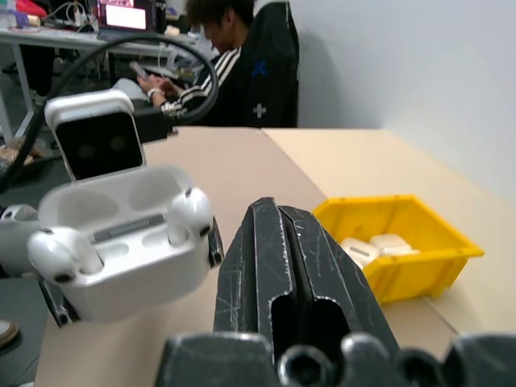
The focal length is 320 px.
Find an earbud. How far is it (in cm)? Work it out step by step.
Pixel: (189, 213)
Edge pixels: (181, 192), (193, 237)
Span in pixels = √((193 − 181)² + (237 − 192)²) = 47 px
Physical span ≈ 1.9 cm
Depth = focal length × physical span / span in pixels = 320 × 1.9 / 47 = 12.9 cm
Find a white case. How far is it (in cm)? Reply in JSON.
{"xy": [147, 273], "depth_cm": 12.5}
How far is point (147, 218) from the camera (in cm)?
14.6
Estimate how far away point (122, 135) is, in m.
0.178
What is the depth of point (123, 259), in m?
0.124
